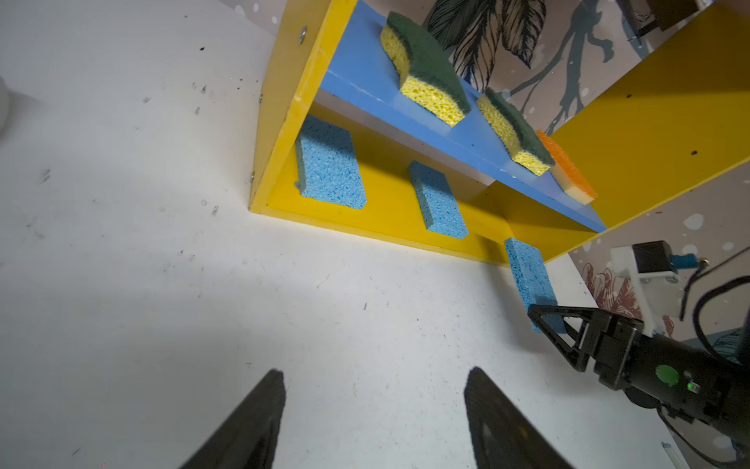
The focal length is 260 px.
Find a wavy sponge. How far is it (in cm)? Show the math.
Position in the image: (527, 150)
Edge pixels: (484, 92), (543, 173)
Span in the image = √((543 − 484)² + (173 − 92)²) = 100 px
Real span ≈ 12.1 cm
Depth = focal length × real span / span in the image = 260 × 12.1 / 100 = 31.5 cm
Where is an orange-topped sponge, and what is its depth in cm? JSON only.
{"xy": [566, 173], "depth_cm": 37.6}
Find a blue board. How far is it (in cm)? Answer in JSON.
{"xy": [360, 79], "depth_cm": 18.0}
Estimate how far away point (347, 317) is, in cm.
24.6
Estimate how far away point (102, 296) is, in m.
0.160
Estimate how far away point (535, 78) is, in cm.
58.3
